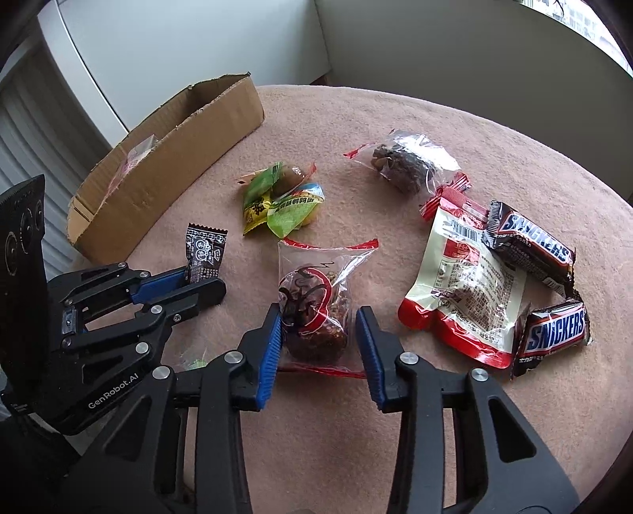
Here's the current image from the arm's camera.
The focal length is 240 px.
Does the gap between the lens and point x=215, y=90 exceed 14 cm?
Yes.
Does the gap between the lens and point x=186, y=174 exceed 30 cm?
No.
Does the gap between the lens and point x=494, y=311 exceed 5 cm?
Yes.
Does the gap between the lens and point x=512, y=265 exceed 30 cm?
No.
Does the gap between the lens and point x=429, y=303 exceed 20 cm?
No.
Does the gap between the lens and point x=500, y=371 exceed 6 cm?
Yes.
